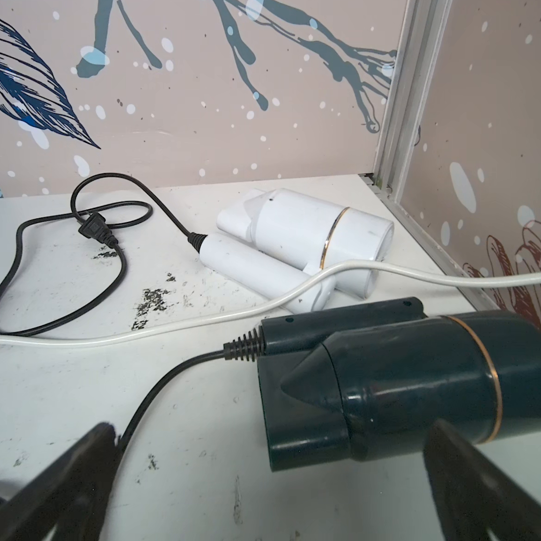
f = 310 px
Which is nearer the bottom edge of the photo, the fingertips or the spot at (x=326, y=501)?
the spot at (x=326, y=501)
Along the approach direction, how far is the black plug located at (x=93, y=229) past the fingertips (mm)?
248 mm
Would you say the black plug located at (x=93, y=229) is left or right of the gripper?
left
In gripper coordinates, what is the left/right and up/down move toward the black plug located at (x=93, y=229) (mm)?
left 193 mm, down 34 mm
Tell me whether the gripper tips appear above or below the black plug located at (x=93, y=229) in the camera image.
below
